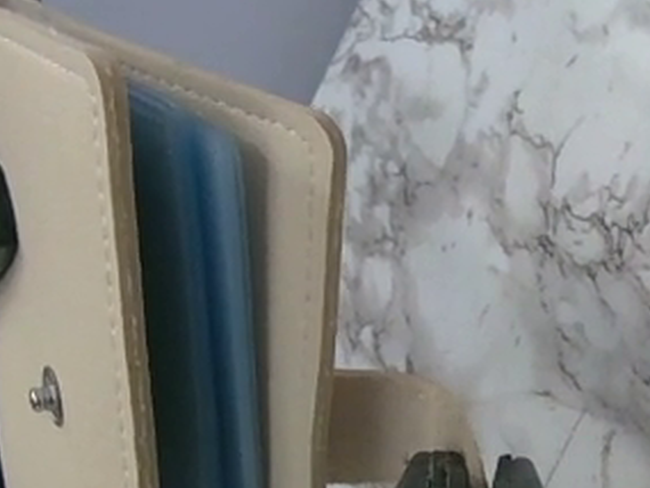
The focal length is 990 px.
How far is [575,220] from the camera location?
340 mm

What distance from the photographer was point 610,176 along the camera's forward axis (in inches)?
13.06

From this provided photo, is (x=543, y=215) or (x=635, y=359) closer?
(x=635, y=359)

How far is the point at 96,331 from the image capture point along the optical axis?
150 millimetres

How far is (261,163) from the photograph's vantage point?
5.21 inches

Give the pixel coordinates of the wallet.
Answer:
[60, 233]

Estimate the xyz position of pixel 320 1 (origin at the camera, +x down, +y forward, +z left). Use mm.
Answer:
(-159, 684, -1)

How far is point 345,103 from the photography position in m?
0.60

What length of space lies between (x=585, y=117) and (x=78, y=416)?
0.25 meters

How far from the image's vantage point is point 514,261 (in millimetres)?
369

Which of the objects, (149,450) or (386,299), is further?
(386,299)

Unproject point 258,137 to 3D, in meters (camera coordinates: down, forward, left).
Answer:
(-0.013, 0.132, 0.008)

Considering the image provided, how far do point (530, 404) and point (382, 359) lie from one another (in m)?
0.12

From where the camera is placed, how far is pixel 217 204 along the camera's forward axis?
0.446ft

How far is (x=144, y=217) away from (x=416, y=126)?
1.180 ft

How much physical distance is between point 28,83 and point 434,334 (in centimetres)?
27.1

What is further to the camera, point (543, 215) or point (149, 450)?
point (543, 215)

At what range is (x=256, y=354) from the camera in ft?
0.47
